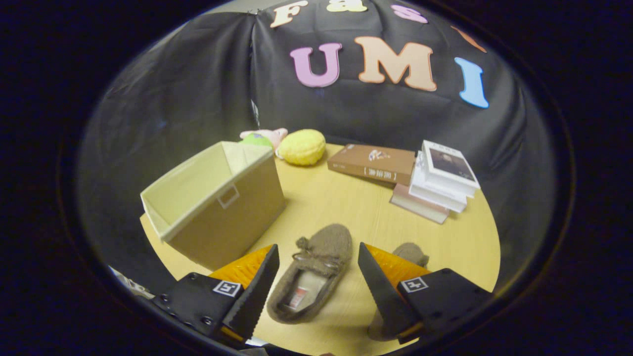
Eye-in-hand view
* **greater camera distance (point (252, 189), point (392, 73)):** point (392, 73)
* **point (207, 122) observed depth (centimeters):** 65
* **straight-line distance point (378, 203) to point (392, 73) (centimeters):** 66
* **Euclidean distance point (317, 118) to point (207, 122) (centimeters):** 61
